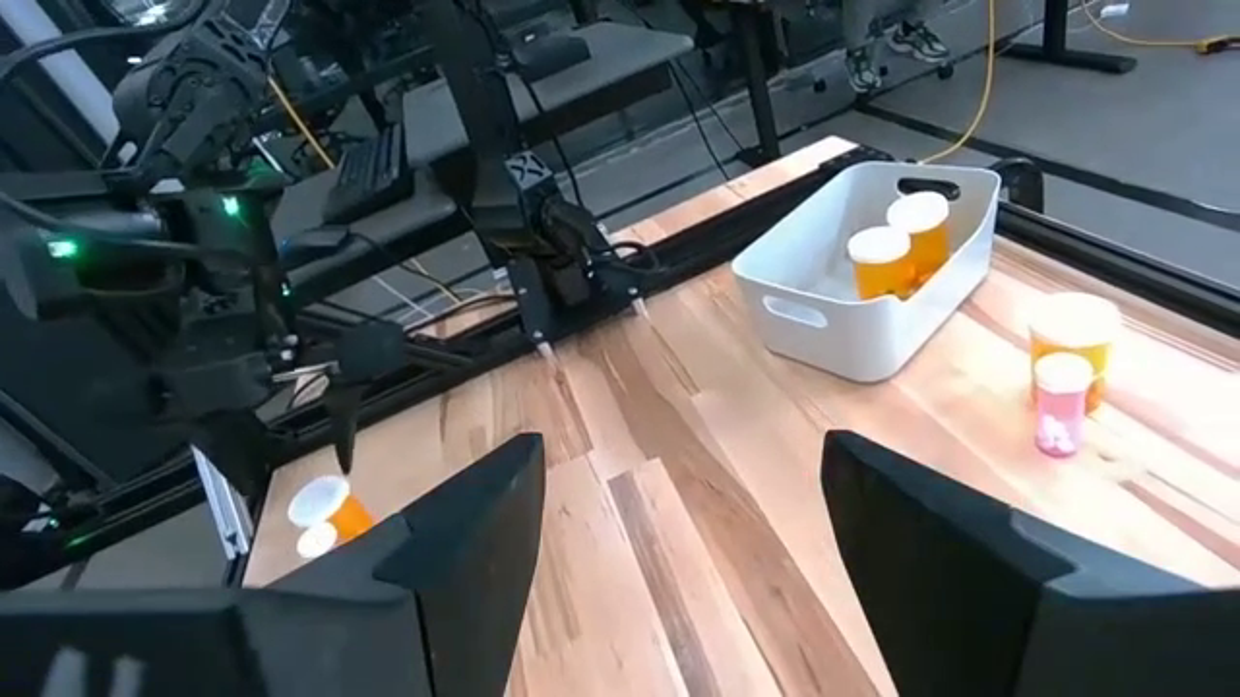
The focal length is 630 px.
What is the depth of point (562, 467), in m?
0.506
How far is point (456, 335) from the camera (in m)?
0.689
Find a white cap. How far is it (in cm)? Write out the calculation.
Pixel: (880, 244)
Edges: (847, 245), (909, 245)
Apparent span = 909 - 847 = 62 px
Actual span: about 4.5 cm
Depth = focal length * actual span / apparent span = 630 * 4.5 / 62 = 45.7 cm
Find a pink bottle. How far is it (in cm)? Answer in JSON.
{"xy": [1060, 368], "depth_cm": 35.0}
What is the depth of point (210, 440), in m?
0.399
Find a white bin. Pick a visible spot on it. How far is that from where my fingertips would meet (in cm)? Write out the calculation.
Where the fingertips would meet: pixel (692, 456), depth: about 10.9 cm
White bin: pixel (849, 335), depth: about 44.4 cm
Forward = object depth - fingertip depth = 44.4 - 10.9 = 33.5 cm
Right of the fingertips: about 14.4 cm
Down from the fingertips: about -2.8 cm
Straight-line distance = sqrt(forward^2 + right^2 + down^2) = sqrt(33.5^2 + 14.4^2 + (-2.8)^2) = 36.6 cm
